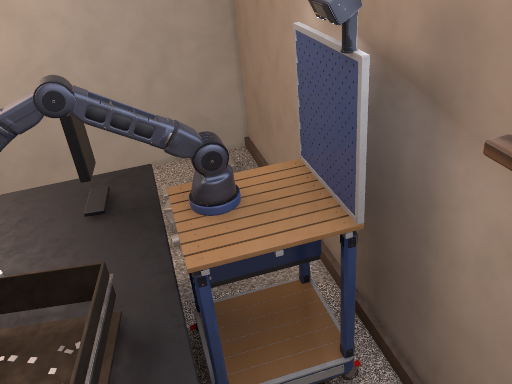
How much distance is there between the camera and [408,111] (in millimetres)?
1561

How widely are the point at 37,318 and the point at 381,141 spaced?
1.372 metres

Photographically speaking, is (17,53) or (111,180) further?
(17,53)

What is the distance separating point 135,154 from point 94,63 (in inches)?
31.81

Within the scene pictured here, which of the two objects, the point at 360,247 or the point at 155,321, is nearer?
the point at 155,321

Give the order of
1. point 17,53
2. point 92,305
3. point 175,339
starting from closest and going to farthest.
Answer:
point 92,305 → point 175,339 → point 17,53

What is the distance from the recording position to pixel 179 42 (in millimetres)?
3607

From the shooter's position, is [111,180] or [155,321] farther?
[111,180]

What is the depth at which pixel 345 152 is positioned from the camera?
1.563m

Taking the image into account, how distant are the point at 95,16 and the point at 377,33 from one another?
2.445 metres

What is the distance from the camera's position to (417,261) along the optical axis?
5.661ft

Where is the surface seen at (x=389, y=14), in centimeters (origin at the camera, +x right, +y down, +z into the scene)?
(44.4, -59.0, 154.3)

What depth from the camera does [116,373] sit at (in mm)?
1302

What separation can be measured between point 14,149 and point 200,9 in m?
1.816

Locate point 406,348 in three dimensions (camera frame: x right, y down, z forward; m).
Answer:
(0.642, 0.668, 1.980)

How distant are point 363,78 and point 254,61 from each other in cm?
216.0

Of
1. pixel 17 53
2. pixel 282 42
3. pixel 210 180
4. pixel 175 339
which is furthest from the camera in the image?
pixel 17 53

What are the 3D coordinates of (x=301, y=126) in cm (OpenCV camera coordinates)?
(19.1, -27.5, 194.7)

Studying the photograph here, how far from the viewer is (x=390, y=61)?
1.601 metres

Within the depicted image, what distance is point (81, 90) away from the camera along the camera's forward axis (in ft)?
4.814

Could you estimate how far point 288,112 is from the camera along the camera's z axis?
285.5 cm

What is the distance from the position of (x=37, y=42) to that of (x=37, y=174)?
1058mm

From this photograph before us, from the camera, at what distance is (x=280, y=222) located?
1.652 meters
